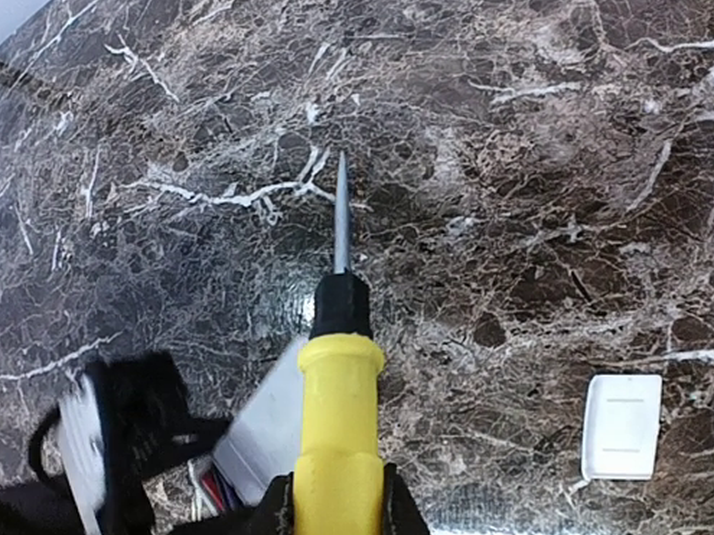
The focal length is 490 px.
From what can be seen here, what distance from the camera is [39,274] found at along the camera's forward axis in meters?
0.421

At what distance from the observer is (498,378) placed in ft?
0.745

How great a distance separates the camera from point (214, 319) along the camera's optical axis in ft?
1.013

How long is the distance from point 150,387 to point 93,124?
0.354 meters

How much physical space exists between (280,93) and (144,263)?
0.527 feet

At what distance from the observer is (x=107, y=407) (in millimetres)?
152

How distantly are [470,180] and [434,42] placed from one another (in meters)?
0.089

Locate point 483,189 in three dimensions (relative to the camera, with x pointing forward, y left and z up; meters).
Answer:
(0.243, -0.064, 0.039)

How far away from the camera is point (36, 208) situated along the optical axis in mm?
442

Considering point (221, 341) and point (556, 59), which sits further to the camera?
point (221, 341)

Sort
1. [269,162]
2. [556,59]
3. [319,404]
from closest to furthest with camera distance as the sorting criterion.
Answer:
1. [319,404]
2. [556,59]
3. [269,162]

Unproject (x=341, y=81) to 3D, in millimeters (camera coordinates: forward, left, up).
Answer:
(290, 9, 115)

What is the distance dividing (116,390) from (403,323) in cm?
14.6

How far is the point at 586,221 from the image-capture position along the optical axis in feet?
0.715

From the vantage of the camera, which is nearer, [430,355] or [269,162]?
[430,355]

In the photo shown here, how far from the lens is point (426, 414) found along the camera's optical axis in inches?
9.46

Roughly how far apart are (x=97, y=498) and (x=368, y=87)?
0.256 metres

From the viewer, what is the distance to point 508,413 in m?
0.223

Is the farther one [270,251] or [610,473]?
[270,251]

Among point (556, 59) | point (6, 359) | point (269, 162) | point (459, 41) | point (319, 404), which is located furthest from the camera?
point (6, 359)

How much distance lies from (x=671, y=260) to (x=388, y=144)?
16.1cm

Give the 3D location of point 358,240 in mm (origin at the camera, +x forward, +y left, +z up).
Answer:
(270, -1, 15)

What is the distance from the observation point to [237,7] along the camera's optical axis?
1.129 feet
